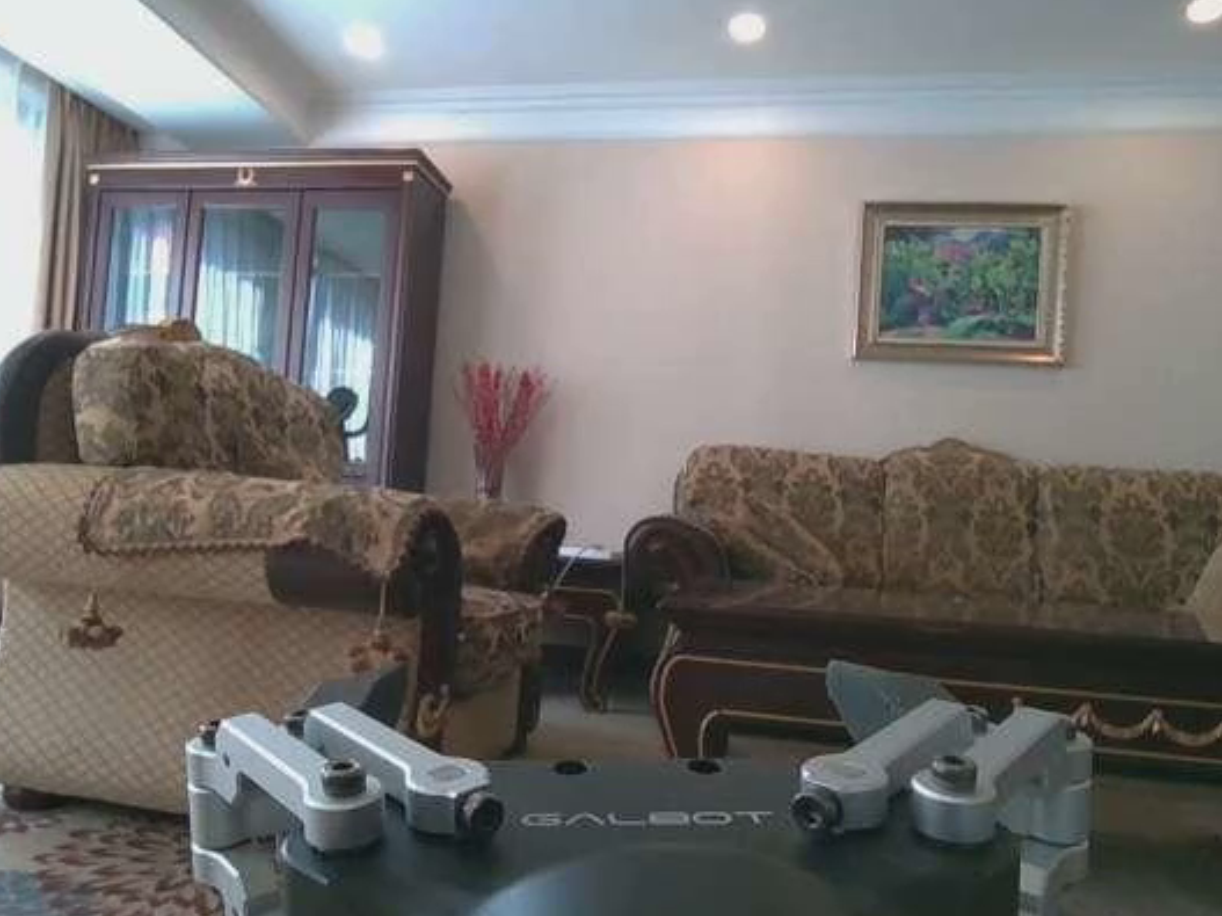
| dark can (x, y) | no dark can visible |
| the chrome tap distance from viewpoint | not in frame |
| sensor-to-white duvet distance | no white duvet in view |
